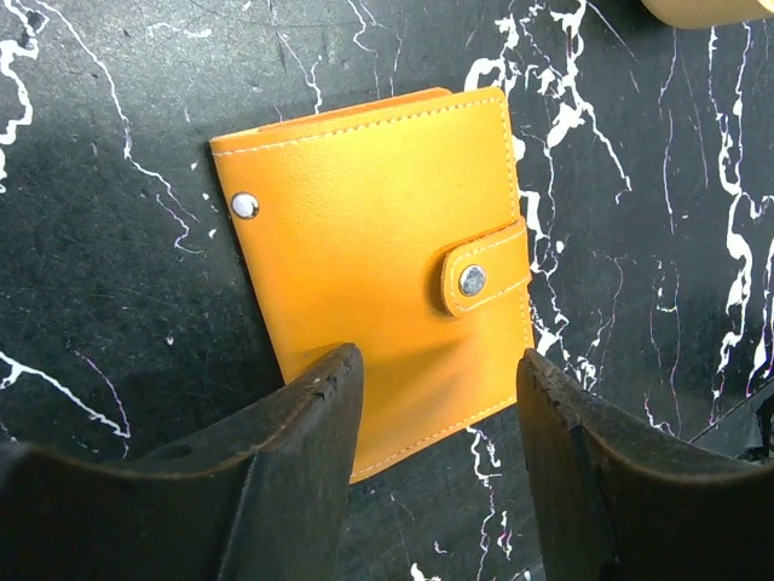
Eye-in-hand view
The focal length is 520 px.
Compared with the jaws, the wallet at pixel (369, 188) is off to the left.
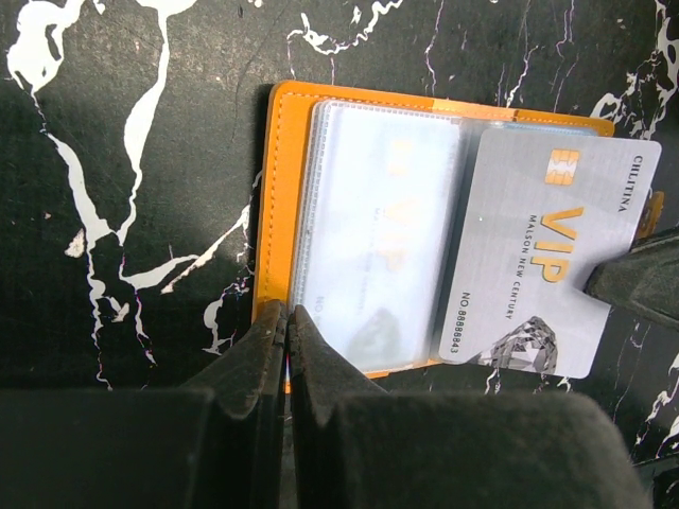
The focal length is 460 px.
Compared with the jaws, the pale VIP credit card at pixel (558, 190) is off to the right.
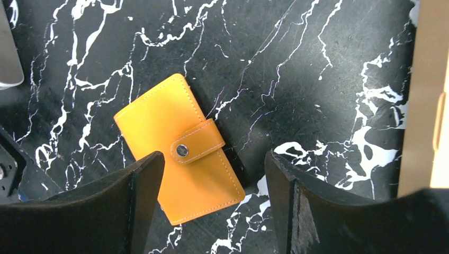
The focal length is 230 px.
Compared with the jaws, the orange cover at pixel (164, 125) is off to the left.
